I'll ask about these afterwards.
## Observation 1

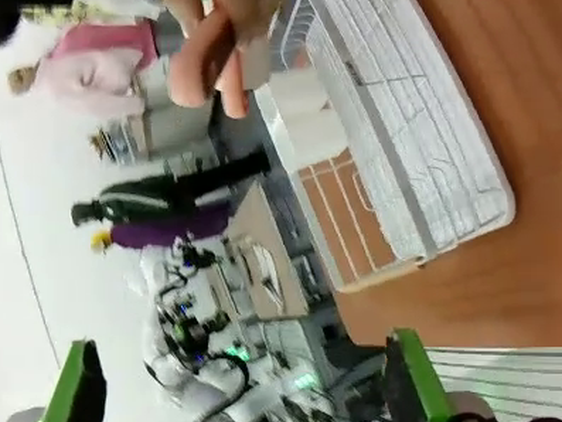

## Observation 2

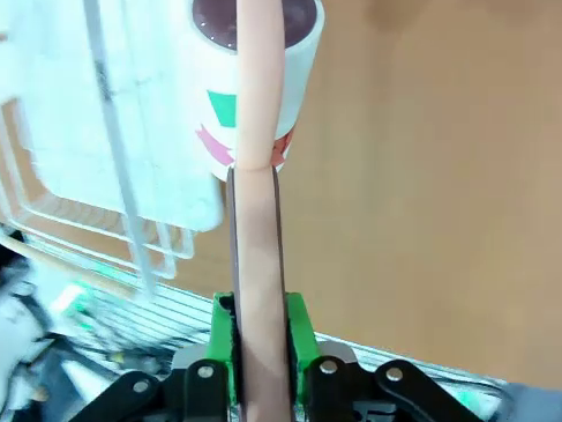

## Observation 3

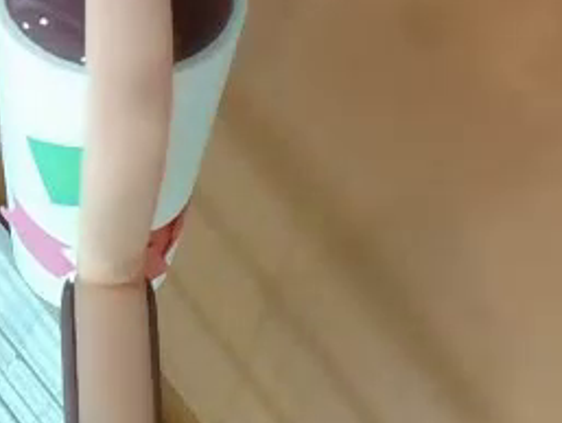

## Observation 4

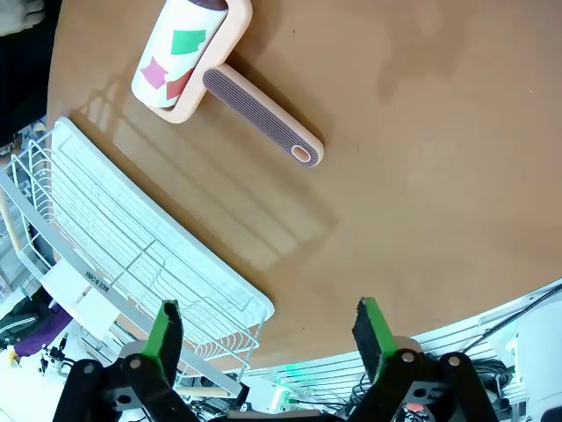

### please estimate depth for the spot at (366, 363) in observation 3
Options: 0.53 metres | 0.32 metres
0.32 metres

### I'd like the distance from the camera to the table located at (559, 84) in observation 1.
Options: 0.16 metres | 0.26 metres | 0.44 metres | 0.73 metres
0.44 metres

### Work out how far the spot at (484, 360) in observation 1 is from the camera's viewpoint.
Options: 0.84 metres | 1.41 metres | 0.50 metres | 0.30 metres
0.84 metres

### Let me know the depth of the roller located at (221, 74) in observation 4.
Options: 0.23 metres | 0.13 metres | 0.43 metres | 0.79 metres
0.23 metres

